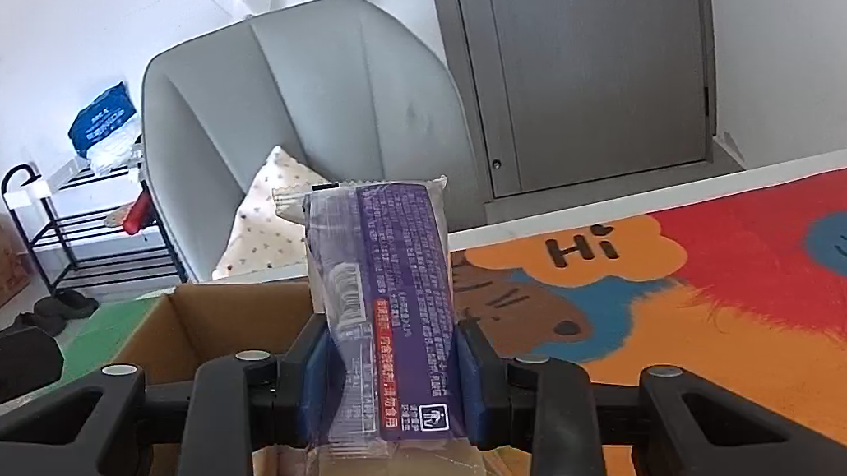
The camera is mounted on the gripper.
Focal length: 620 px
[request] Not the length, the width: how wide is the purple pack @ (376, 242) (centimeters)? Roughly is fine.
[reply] Close to 3 cm.
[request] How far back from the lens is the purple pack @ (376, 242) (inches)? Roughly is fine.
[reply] The purple pack @ (376, 242) sits about 6 in away.
